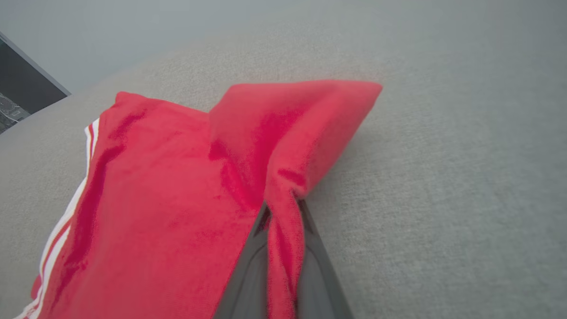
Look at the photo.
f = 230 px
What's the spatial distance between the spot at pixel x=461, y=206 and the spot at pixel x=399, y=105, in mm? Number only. 70
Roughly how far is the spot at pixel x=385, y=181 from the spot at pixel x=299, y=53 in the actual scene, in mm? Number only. 156
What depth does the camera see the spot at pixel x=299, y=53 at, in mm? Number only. 225
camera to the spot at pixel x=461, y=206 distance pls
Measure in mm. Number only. 108
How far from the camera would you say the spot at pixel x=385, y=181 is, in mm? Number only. 125
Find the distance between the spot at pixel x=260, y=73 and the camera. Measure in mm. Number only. 222
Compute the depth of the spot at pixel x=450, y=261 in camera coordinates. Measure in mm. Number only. 99
